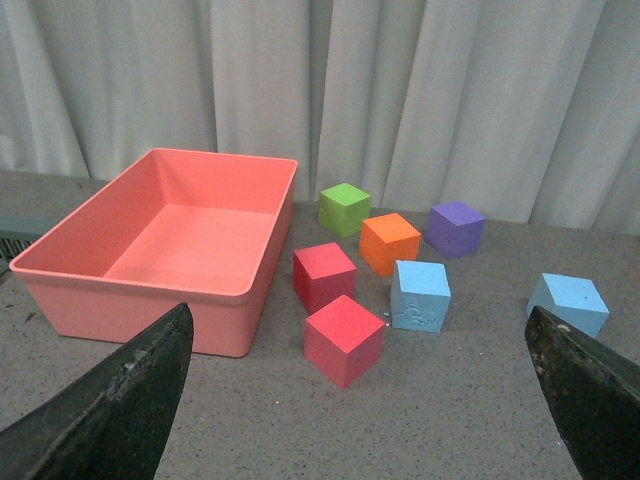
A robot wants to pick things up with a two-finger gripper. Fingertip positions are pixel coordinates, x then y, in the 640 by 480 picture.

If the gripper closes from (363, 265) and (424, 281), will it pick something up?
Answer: No

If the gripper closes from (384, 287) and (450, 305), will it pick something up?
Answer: Yes

